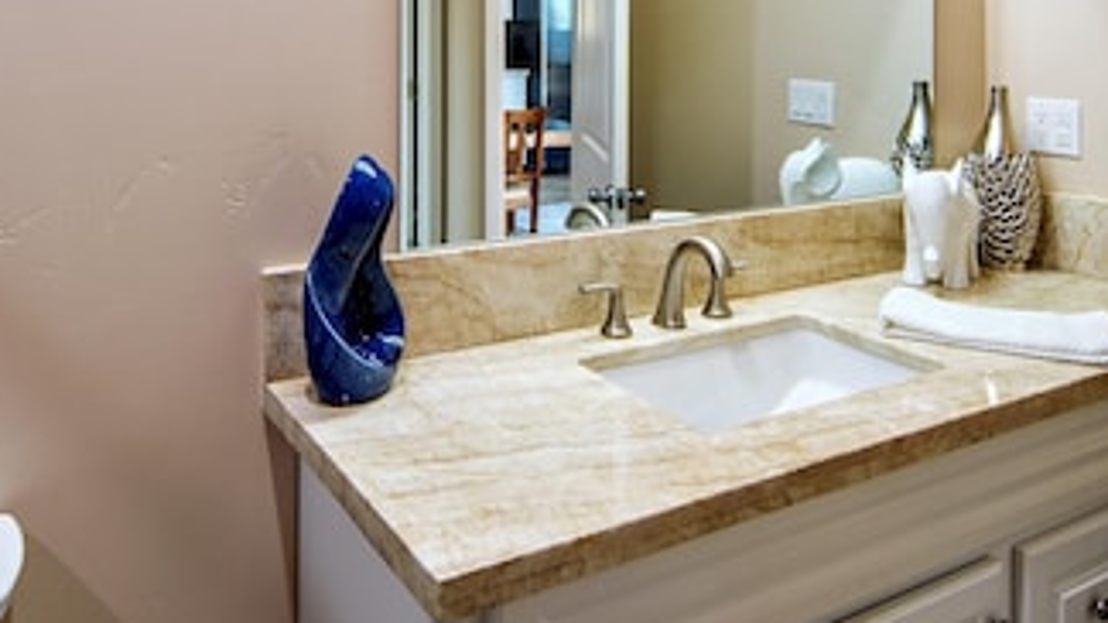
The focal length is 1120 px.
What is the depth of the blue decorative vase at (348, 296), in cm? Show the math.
Endpoints: (359, 155), (359, 405)
Actual size ~ 29.7 cm
Apparent size = 405 - 155 = 250 px
Distance = focal length * actual size / apparent size = 1120 * 29.7 / 250 = 133.1 cm
